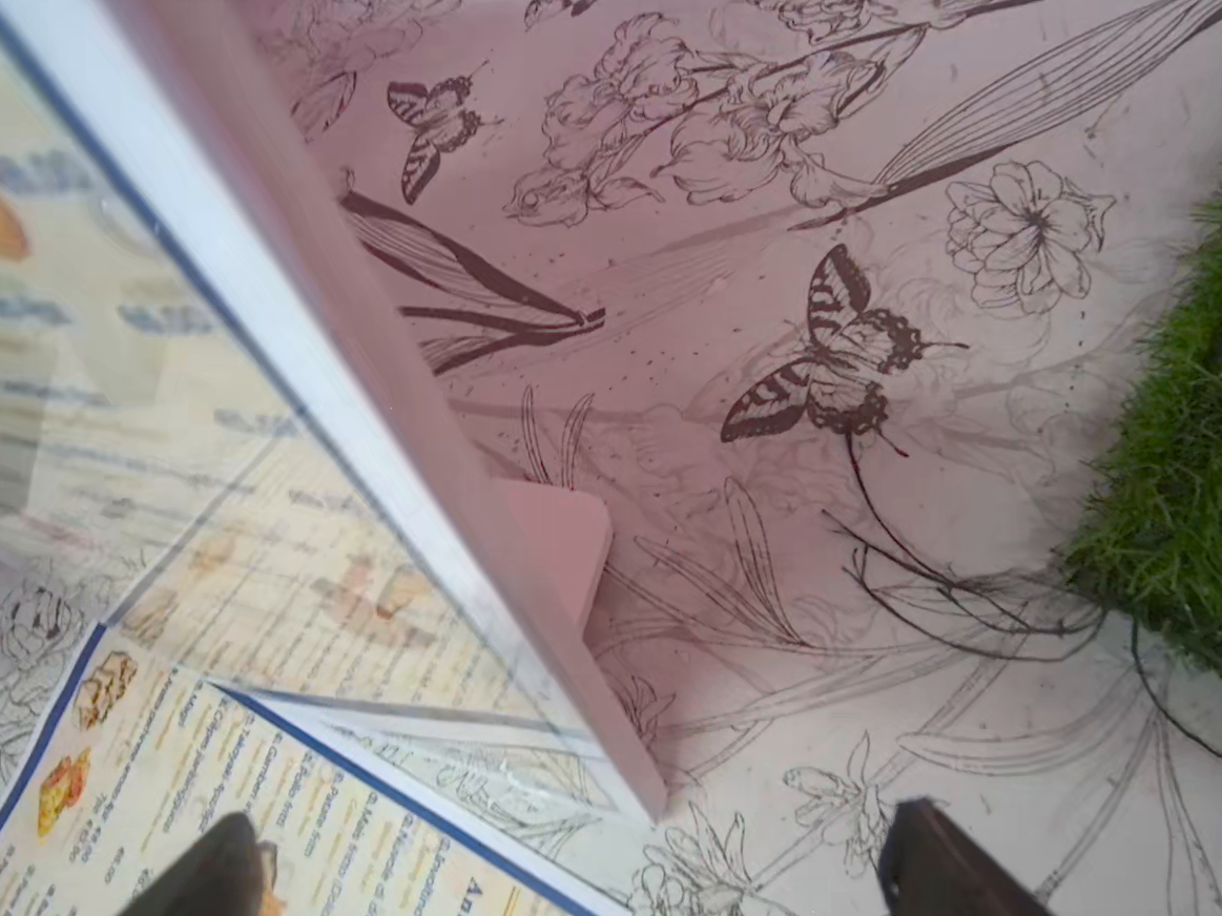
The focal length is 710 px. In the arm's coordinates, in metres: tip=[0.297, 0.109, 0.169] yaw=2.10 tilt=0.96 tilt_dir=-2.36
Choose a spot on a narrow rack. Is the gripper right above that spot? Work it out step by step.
Narrow rack: at (413, 445)
Spot straight below the gripper: (745, 837)
Gap right in the image ~ -0.010 m
Gap up in the image ~ 0.043 m
Image right, in the arm's axes = (cos(yaw), sin(yaw)) = (cos(2.10), sin(2.10)) = (-0.505, 0.863)
Image up, in the arm's axes = (-sin(yaw), cos(yaw)) = (-0.863, -0.505)
Move = gap right * image right + gap up * image up = -0.010 * (-0.505, 0.863) + 0.043 * (-0.863, -0.505) = (-0.032, -0.030) m
New position = tip + move = (0.297, 0.109) + (-0.032, -0.030) = (0.265, 0.079) m
Length of the move = sqrt((-0.032)**2 + (-0.030)**2) = 0.044 m
Lined up (within 0.02 m)? 0.044 >= 0.02, so no
